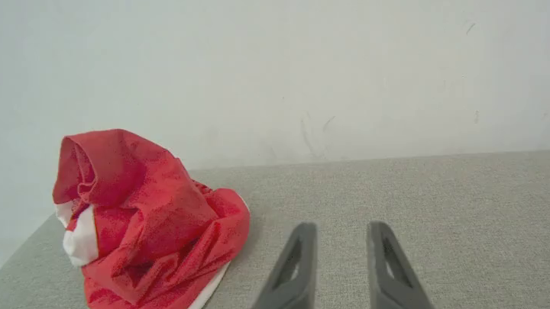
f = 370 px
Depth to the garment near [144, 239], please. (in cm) 26.3 cm
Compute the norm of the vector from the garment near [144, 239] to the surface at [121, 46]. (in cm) 39.0 cm
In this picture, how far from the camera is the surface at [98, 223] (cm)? 28.0 cm
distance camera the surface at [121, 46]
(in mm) 578 mm
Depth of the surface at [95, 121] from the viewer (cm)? 64.5 cm
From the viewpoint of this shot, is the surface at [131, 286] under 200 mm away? no
